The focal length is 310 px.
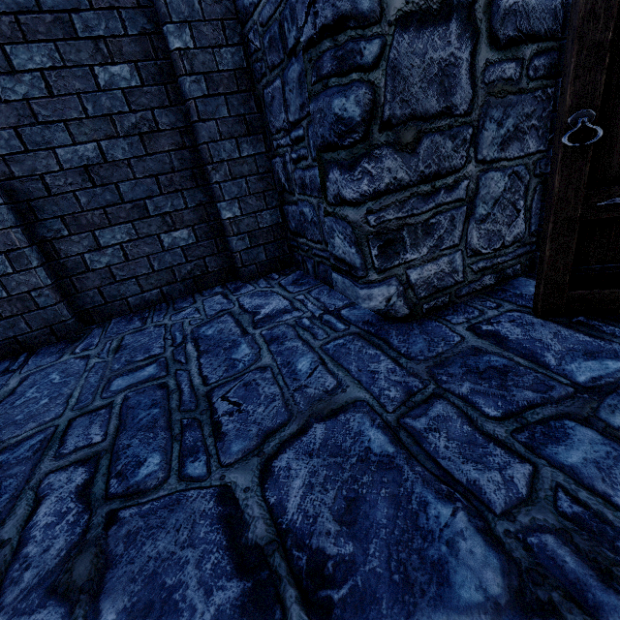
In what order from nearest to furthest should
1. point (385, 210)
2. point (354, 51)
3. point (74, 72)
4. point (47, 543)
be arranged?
point (47, 543)
point (354, 51)
point (385, 210)
point (74, 72)

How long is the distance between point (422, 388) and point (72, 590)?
5.18 feet

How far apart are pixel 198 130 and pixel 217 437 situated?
2.90 m

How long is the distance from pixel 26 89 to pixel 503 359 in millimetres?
4148

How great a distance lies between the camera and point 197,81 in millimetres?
2908

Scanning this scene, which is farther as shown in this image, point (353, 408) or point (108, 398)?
point (108, 398)

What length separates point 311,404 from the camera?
163 cm

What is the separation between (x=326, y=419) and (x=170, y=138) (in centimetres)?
316

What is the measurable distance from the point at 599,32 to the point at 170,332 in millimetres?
3217

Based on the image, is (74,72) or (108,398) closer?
(108,398)

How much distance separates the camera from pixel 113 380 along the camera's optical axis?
2250 millimetres

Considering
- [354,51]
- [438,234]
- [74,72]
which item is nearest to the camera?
[354,51]

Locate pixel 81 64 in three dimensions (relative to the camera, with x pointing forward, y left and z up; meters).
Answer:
(2.71, 1.99, 2.14)

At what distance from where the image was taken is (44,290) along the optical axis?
2.95 m

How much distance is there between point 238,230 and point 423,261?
222 centimetres

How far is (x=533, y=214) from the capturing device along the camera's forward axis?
228cm

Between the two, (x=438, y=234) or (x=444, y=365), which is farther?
(x=438, y=234)

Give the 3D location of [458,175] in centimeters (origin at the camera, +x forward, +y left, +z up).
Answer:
(190, -91, 82)

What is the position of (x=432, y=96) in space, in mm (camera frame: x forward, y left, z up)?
(1655, -654, 1141)

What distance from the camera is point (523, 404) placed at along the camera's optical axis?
1378mm

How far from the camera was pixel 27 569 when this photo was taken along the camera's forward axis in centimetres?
114

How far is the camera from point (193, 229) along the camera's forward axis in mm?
3486

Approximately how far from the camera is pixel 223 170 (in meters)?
3.24
